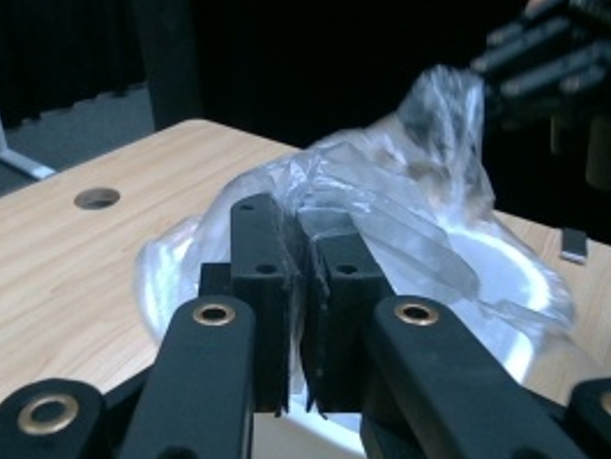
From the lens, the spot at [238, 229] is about 9.7 centimeters away.
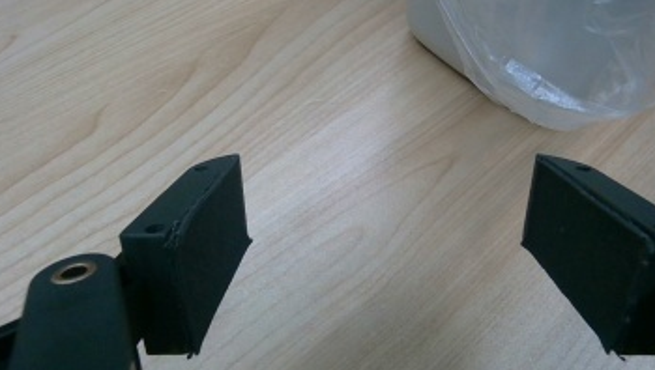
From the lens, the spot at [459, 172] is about 15.7 centimeters away.
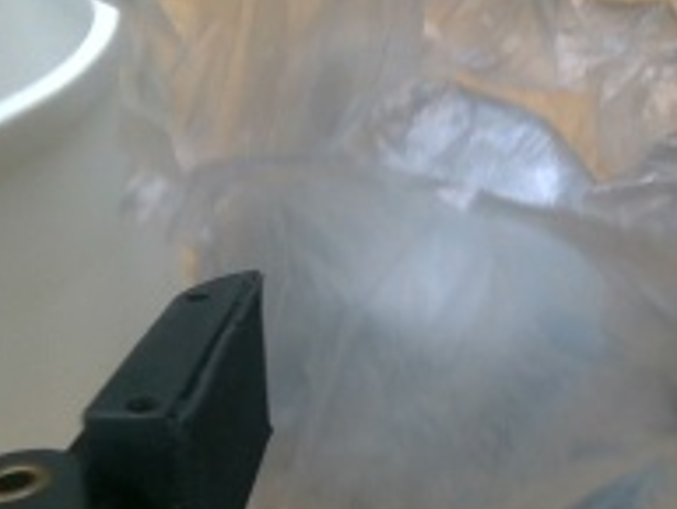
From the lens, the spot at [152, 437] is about 7.0 centimeters away.
